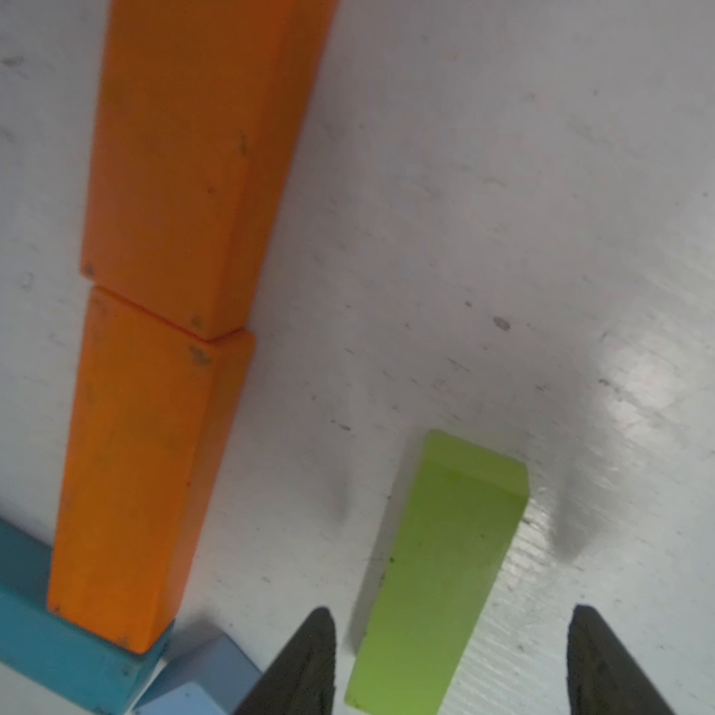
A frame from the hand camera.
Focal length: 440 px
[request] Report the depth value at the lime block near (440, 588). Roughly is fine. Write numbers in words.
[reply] ten centimetres
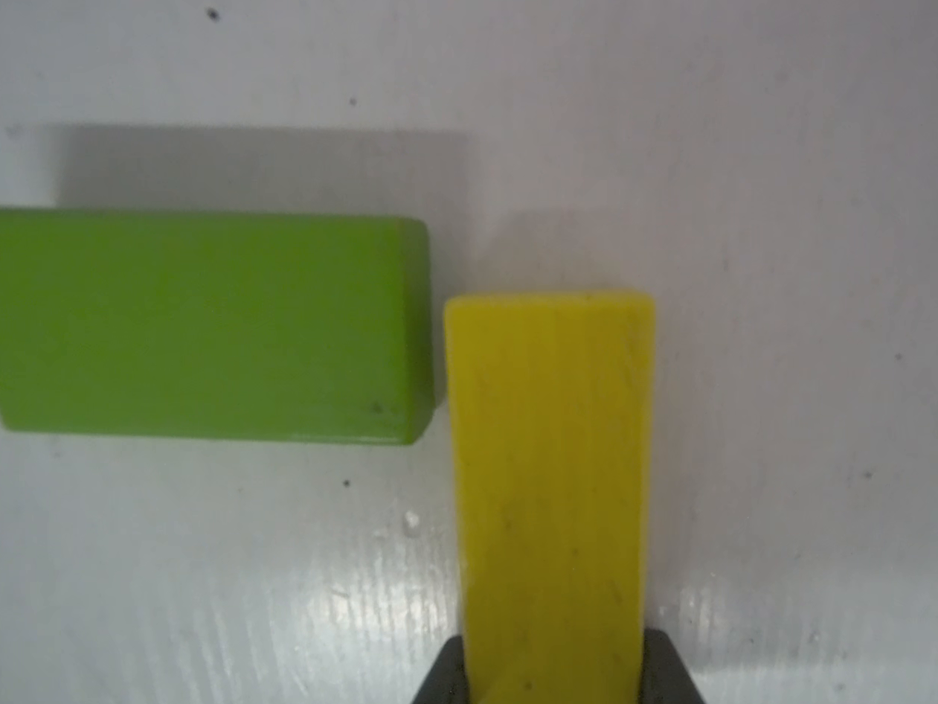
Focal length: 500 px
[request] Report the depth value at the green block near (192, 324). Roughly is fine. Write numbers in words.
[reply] seven centimetres
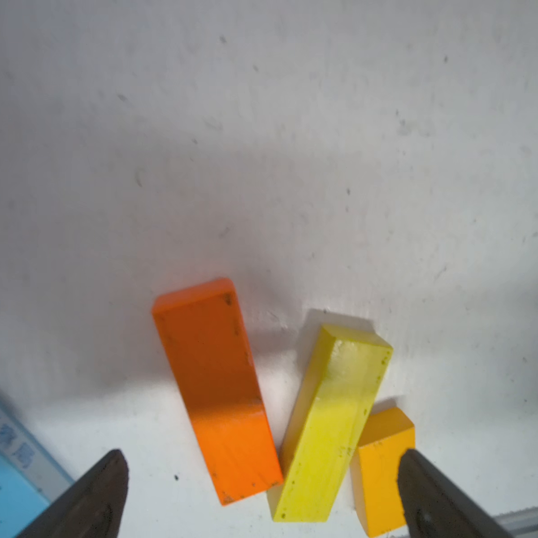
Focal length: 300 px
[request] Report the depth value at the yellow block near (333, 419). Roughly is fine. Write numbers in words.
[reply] thirteen centimetres
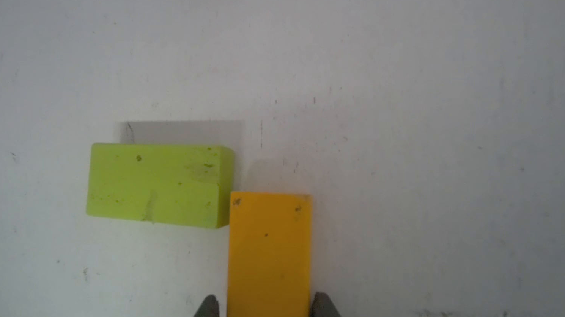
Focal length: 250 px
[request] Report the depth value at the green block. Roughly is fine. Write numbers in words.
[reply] ten centimetres
